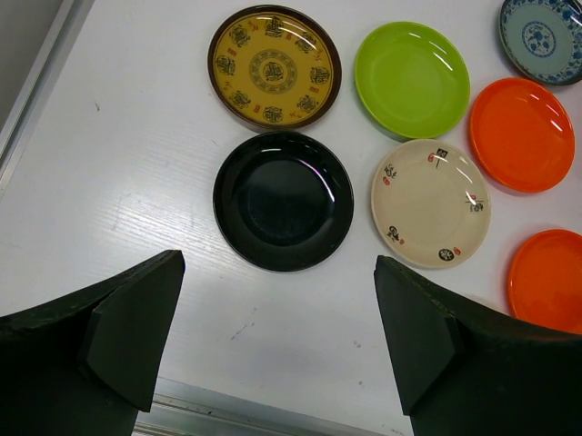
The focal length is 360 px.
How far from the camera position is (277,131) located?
1.261ft

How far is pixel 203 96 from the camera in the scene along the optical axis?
39.2 centimetres

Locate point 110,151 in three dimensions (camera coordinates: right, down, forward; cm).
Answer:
(-18.6, -7.2, 36.6)

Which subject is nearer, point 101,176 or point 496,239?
point 101,176

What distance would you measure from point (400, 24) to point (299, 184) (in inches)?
9.54

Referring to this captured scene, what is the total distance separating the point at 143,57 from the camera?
385mm

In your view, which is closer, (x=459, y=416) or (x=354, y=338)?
(x=459, y=416)

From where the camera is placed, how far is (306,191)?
393 millimetres

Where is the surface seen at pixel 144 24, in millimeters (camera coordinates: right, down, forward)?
(-162, -217, 391)

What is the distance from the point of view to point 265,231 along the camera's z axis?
14.95 inches

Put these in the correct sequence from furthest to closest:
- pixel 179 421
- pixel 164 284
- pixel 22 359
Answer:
1. pixel 179 421
2. pixel 164 284
3. pixel 22 359

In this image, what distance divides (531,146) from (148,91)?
1.549 ft

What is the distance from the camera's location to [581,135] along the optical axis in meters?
0.478

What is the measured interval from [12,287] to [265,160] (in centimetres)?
27.4

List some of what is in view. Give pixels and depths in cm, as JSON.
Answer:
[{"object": "shiny black plate", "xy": [283, 201], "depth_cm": 38.7}, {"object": "brown-gold plate", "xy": [274, 66], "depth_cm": 40.8}, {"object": "blue-grey patterned plate", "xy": [541, 37], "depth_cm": 48.7}, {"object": "smooth lime green plate", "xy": [411, 79], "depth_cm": 43.9}]

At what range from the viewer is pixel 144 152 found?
1.222 ft

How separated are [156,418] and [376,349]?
0.233 meters

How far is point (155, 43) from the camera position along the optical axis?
0.390 m
